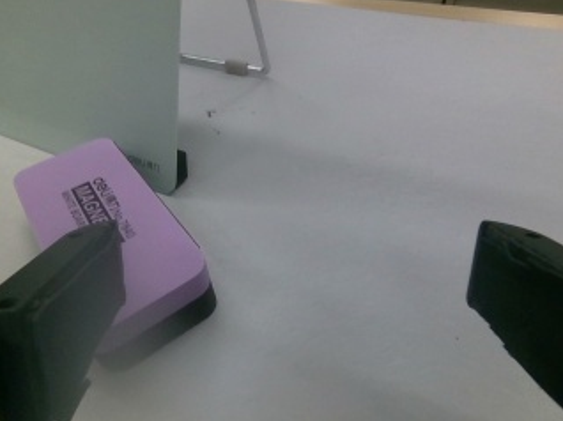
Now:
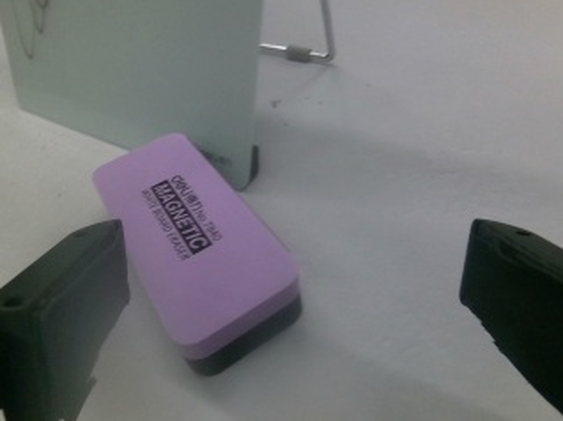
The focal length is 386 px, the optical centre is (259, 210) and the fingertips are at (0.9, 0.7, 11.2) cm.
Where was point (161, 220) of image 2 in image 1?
[78, 219]
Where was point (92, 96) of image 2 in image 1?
[23, 103]
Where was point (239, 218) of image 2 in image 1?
[155, 217]
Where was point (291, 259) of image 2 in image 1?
[199, 253]
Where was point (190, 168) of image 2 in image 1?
[112, 171]
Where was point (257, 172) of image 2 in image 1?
[186, 177]
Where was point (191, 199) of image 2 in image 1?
[110, 199]
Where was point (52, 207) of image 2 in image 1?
out of view
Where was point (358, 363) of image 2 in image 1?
[281, 357]
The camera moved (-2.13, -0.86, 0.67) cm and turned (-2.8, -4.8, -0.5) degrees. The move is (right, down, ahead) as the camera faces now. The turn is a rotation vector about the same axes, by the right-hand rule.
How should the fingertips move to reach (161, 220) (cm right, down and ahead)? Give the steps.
Same point in image 1: (78, 219)
Lens distortion: small
Corrected for the turn = (78, 219) rotated by (2.8, 4.8, 0.5) degrees = (116, 199)
Parallax in x = 116 - 161 = -45 px
Pixels from centre = 116 - 259 = -143 px
Depth = (focal length * move right - pixels from centre * move ahead) / parallax = (386 * (-2.13) - (-143) * 0.67) / (-45) = (-822.18 - (-95.81)) / (-45) = -726.37 / (-45) = 16.1 cm
Right of the camera = (x - centre x) * depth / focal length = (161 - 259) * 16.1 / 386 = -4.1 cm
Down from the camera = (y - centre y) * depth / focal length = (220 - 210) * 16.1 / 386 = 0.4 cm
From the fingertips = (right, down, depth) - fingertips = (-4.1, 0.4, 16.1) - (0.9, 0.7, 11.2) = (-5.0, -0.3, 4.9) cm
Between the fingers? no
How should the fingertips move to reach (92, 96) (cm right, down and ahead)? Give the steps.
Same point in image 1: (23, 103)
Lens distortion: small
Corrected for the turn = (23, 103) rotated by (2.8, 4.8, 0.5) degrees = (63, 86)
Parallax in x = 63 - 92 = -29 px
Pixels from centre = 63 - 259 = -196 px
Depth = (focal length * move right - pixels from centre * move ahead) / parallax = (386 * (-2.13) - (-196) * 0.67) / (-29) = (-822.18 - (-131.32)) / (-29) = -690.86 / (-29) = 23.8 cm
Right of the camera = (x - centre x) * depth / focal length = (92 - 259) * 23.8 / 386 = -10.3 cm
Down from the camera = (y - centre y) * depth / focal length = (96 - 210) * 23.8 / 386 = -7.0 cm
From the fingertips = (right, down, depth) - fingertips = (-10.3, -7.0, 23.8) - (0.9, 0.7, 11.2) = (-11.2, -7.7, 12.6) cm
Between the fingers? no
